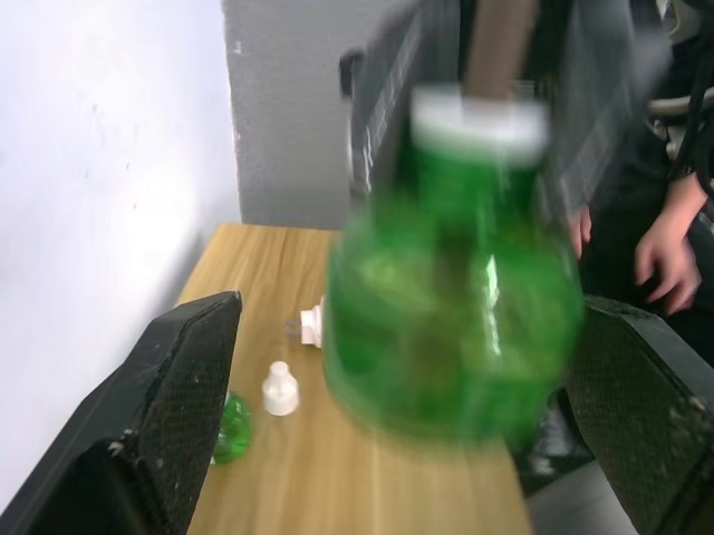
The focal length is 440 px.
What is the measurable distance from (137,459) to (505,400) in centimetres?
5.9

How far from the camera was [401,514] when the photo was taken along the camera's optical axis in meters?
0.294

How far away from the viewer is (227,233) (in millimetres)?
541

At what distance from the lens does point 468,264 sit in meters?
0.077

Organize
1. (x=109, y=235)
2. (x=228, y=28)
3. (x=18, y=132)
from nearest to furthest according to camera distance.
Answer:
(x=18, y=132) < (x=109, y=235) < (x=228, y=28)

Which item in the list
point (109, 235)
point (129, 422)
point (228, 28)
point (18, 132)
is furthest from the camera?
point (228, 28)

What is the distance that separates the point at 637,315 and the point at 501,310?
0.079ft

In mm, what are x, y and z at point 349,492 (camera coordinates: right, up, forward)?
(-4, -159, 304)

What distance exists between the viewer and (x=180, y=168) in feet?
1.568

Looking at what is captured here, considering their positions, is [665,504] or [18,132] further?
[18,132]

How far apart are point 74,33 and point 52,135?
0.234 ft

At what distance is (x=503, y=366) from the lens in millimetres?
76

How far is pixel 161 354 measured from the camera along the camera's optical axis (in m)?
0.068

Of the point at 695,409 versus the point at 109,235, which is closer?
the point at 695,409

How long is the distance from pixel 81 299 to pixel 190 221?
0.223 meters

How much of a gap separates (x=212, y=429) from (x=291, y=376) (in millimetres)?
262

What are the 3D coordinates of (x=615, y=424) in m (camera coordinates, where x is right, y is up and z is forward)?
(0.046, -0.028, 0.076)

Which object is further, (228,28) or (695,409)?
(228,28)

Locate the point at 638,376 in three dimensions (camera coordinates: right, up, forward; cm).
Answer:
(4.6, -1.8, 7.0)

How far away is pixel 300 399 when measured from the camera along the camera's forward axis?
0.356 metres

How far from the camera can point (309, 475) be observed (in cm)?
31.1

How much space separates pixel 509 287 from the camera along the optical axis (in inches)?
3.02
